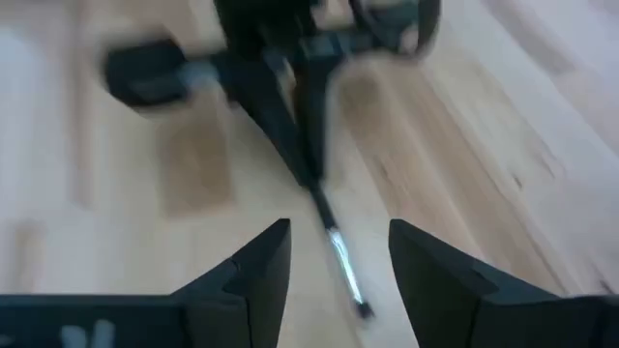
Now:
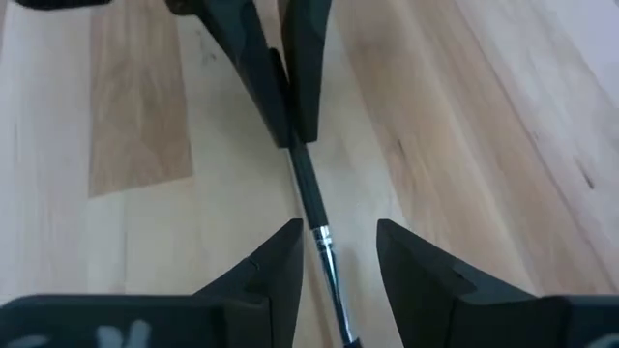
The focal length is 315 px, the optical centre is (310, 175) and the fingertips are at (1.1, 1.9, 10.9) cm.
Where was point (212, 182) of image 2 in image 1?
[252, 207]
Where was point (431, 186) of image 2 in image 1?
[409, 198]
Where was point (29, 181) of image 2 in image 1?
[118, 211]
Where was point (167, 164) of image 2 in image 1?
[216, 196]
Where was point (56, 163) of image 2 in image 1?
[135, 198]
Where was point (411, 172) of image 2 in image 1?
[394, 189]
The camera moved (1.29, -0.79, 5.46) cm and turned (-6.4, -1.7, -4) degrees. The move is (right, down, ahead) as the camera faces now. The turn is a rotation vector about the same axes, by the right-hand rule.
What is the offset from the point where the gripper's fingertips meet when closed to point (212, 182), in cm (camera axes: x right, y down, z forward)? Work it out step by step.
Same point in image 1: (252, 207)
Lens distortion: small
Corrected for the turn = (252, 207) rotated by (6.4, 1.7, 4) degrees = (261, 168)
Shift in x = 261 - 212 = 49 px
Pixels from centre = 261 - 310 = -49 px
Depth = (focal length * move right - pixels from centre * move ahead) / shift = (315 * 1.29 - (-49) * 5.46) / 49 = (406.35 - (-267.54)) / 49 = 673.89 / 49 = 13.8 cm
Right of the camera = (x - centre x) * depth / focal length = (212 - 310) * 13.8 / 315 = -4.3 cm
Down from the camera = (y - centre y) * depth / focal length = (182 - 175) * 13.8 / 315 = 0.3 cm
From the fingertips = (right, down, depth) - fingertips = (-4.3, 0.3, 13.8) - (1.1, 1.9, 10.9) = (-5.4, -1.6, 2.9) cm
Between the fingers? no
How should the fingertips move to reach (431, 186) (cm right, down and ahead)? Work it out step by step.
Same point in image 1: (409, 198)
Lens distortion: small
Corrected for the turn = (409, 198) rotated by (6.4, 1.7, 4) degrees = (418, 170)
Shift in y = 170 - 186 = -16 px
Pixels from centre = 170 - 175 = -5 px
Depth = (focal length * move down - pixels from centre * move ahead) / shift = (315 * (-0.79) - (-5) * 5.46) / (-16) = (-248.85 - (-27.3)) / (-16) = -221.55 / (-16) = 13.8 cm
Right of the camera = (x - centre x) * depth / focal length = (431 - 310) * 13.8 / 315 = 5.3 cm
Down from the camera = (y - centre y) * depth / focal length = (186 - 175) * 13.8 / 315 = 0.5 cm
From the fingertips = (right, down, depth) - fingertips = (5.3, 0.5, 13.8) - (1.1, 1.9, 10.9) = (4.2, -1.4, 2.9) cm
Between the fingers? no
